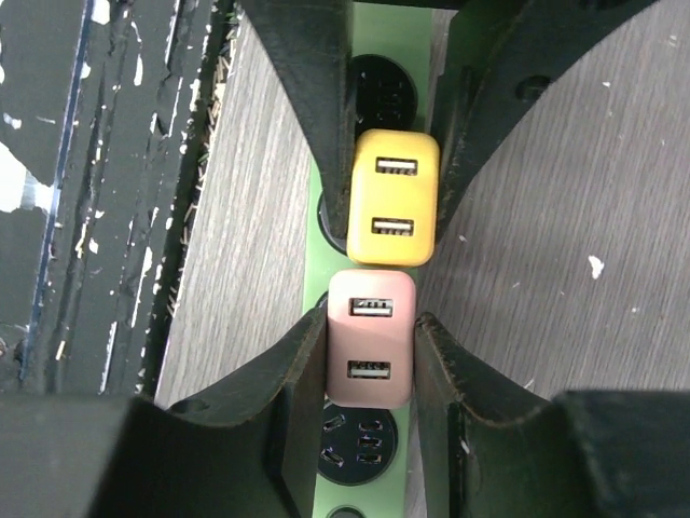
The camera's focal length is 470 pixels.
What's the distance from my viewpoint to the empty socket at 358,445? Roughly is fine.
=> 18 cm
Would you say the pink plug at 371,338 sits under 5.8 cm away from the camera? True or false?
=> false
Identify whichever of pixel 110,363 and pixel 382,312 lies farther from the camera.
=> pixel 110,363
How far back from the lens is pixel 363,311? Roughly is fine.
=> 13 cm
What's the depth to pixel 537,328? Roughly is fine.
=> 21 cm
How far back from the lens is pixel 199,442? Roughly is fine.
=> 5 cm
Which one's further back, pixel 185,324 or pixel 529,22?
=> pixel 185,324
Roughly how far is the pink plug at 371,338 from the empty socket at 358,445 in the actual scene? Roughly is fine.
=> 7 cm
